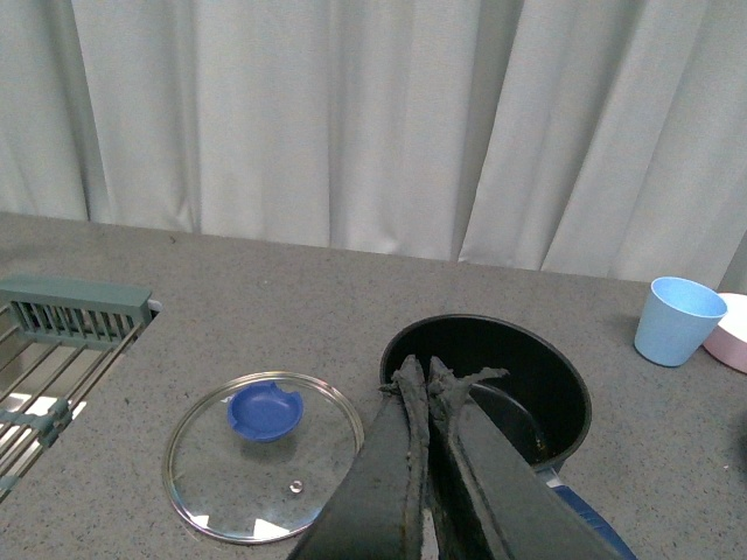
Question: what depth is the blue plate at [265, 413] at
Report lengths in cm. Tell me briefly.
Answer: The camera sees the blue plate at [265, 413] at a depth of 38 centimetres.

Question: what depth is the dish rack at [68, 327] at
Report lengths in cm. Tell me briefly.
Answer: The camera sees the dish rack at [68, 327] at a depth of 61 centimetres.

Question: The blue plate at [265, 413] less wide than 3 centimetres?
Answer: No.

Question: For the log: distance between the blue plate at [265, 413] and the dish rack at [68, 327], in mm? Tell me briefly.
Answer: Going straight from the blue plate at [265, 413] to the dish rack at [68, 327] covers 391 millimetres.

